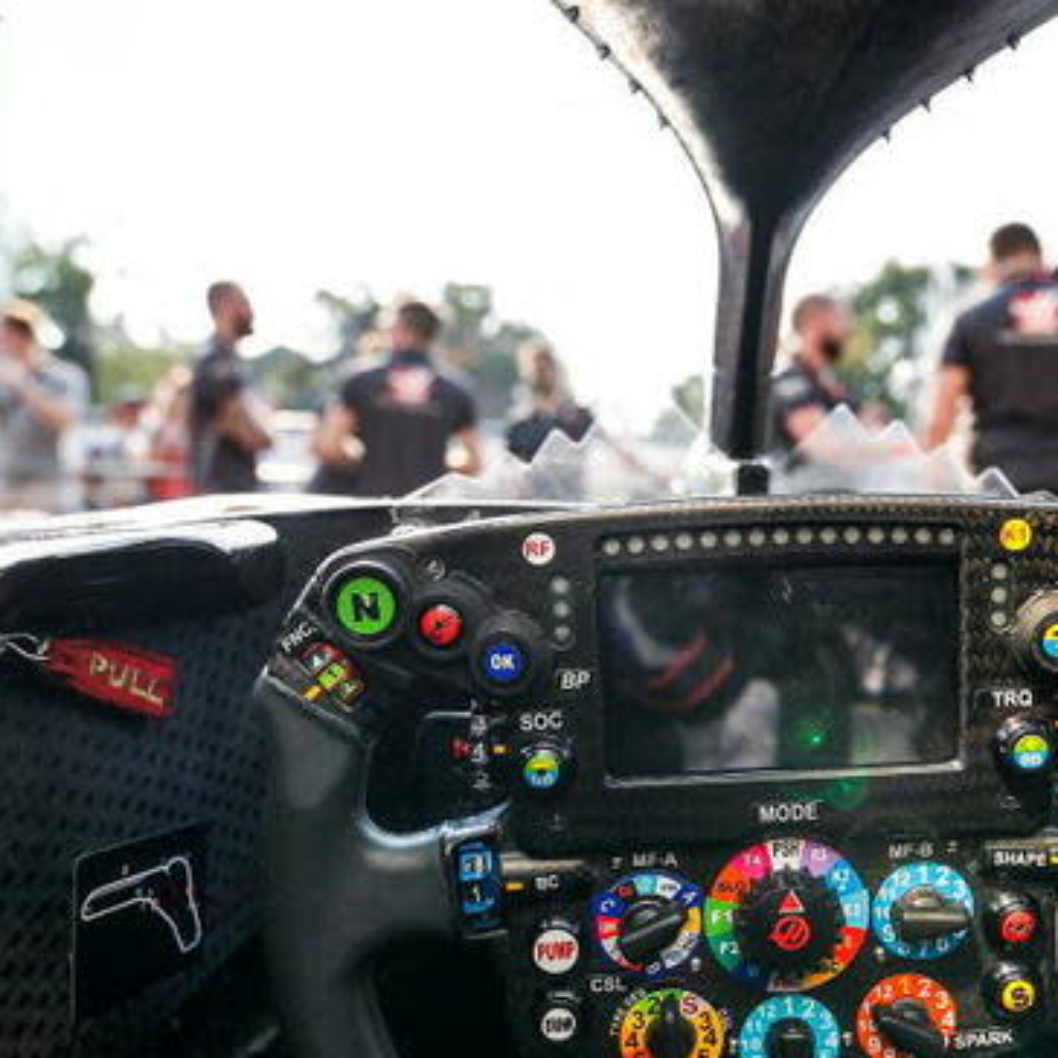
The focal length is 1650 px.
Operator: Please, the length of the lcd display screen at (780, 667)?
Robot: ~3.8 inches
